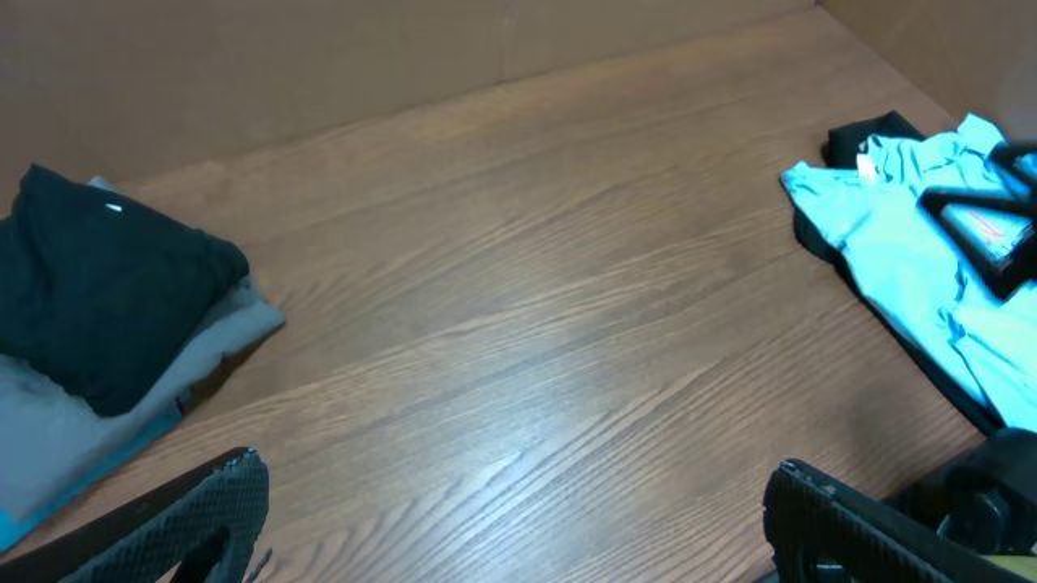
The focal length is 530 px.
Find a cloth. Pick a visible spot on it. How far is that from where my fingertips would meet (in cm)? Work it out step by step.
Where the fingertips would meet: pixel (515, 479), depth ~ 9.5 cm
Cloth: pixel (117, 276), depth ~ 48.7 cm
Ahead = object depth - fingertip depth = 48.7 - 9.5 = 39.2 cm
Right of the fingertips ~ -37.6 cm
Down from the fingertips ~ -5.0 cm
Total distance = sqrt(ahead**2 + right**2 + down**2) = sqrt(39.2**2 + (-37.6)**2 + (-5.0)**2) = 54.5 cm
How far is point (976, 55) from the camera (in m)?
0.827
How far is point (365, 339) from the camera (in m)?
0.604
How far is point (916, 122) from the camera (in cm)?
86.2
